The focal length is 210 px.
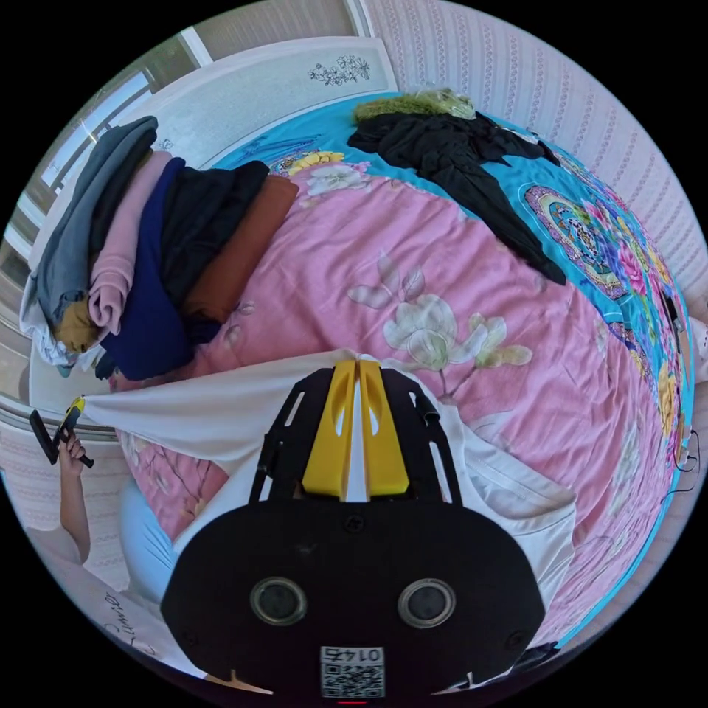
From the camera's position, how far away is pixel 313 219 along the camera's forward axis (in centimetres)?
24.9

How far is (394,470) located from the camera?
0.205 feet

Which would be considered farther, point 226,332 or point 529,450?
point 226,332

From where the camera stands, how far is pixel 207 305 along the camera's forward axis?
0.657 ft

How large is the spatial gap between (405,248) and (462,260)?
2.71 inches

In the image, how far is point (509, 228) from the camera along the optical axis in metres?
0.210

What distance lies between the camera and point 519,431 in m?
0.157

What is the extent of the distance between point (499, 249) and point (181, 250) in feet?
1.279

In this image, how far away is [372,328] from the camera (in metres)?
0.201

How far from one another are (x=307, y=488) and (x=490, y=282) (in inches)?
9.97

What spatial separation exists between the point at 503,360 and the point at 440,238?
164 mm

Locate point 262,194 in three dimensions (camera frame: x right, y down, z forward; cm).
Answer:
(-13.9, -25.0, 23.3)

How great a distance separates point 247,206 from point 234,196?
24mm

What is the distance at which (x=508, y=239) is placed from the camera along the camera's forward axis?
0.684 ft

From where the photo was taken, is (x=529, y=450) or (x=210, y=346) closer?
(x=529, y=450)

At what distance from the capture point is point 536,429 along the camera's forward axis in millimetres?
153

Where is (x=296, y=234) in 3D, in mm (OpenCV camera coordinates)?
(-80, -174, 246)

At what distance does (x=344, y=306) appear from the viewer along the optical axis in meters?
0.210

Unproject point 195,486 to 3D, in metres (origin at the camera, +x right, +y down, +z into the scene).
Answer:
(-0.207, 0.162, 0.194)

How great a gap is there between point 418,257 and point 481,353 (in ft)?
0.415
